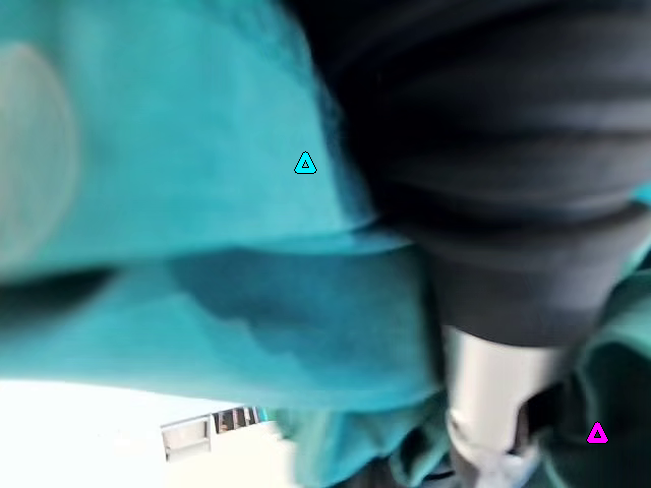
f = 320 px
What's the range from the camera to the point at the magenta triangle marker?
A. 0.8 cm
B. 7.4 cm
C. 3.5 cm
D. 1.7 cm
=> B
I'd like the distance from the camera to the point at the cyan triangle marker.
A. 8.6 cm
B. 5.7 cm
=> B
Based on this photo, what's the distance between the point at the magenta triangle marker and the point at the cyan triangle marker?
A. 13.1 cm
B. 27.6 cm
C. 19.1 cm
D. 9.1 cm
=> D
